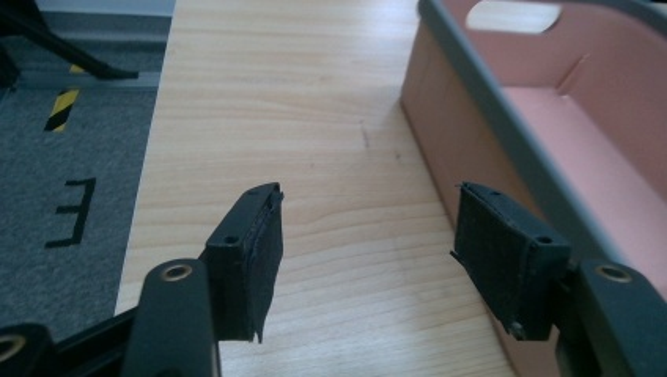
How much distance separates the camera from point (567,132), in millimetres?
Looks like 290 millimetres.
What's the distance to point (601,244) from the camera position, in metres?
Depth: 0.097 metres.
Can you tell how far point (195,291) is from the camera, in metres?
Its depth is about 0.061 metres.
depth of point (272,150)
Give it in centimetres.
I'd say 23.6 centimetres.
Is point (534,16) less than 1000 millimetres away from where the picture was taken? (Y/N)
Y.
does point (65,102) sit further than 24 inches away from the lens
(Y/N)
Y.
